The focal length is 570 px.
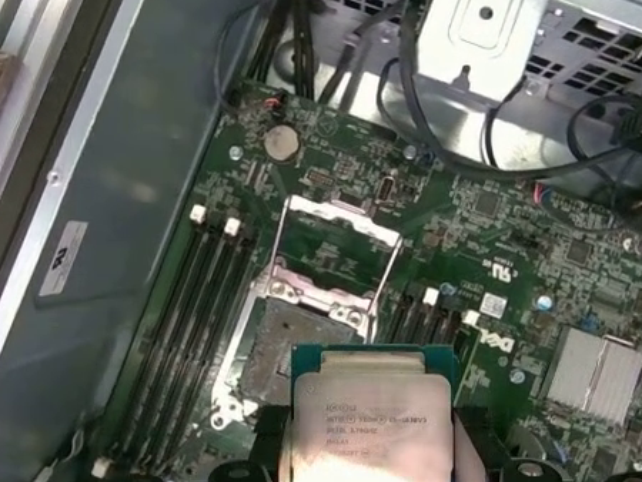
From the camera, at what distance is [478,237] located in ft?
1.054

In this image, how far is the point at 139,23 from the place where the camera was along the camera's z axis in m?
0.186

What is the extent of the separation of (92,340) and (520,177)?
240 mm

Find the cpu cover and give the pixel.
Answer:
[333, 211]

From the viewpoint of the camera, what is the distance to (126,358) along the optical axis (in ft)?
1.088

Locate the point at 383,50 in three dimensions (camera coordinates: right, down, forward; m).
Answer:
(0.038, -0.116, 0.338)

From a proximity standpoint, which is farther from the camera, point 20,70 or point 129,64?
point 20,70

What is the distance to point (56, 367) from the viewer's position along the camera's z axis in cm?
25.4

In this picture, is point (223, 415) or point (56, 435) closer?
point (56, 435)

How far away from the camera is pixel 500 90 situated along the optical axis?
0.242m

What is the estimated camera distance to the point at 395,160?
325 millimetres

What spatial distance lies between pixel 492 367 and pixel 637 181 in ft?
0.449

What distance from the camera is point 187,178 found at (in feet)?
1.061

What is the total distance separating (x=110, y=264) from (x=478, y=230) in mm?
196

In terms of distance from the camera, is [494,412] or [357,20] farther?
[357,20]

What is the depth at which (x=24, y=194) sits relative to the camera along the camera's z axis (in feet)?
0.595

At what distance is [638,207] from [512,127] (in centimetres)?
8.4

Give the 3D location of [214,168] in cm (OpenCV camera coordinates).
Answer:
(-6.2, -4.2, 33.0)
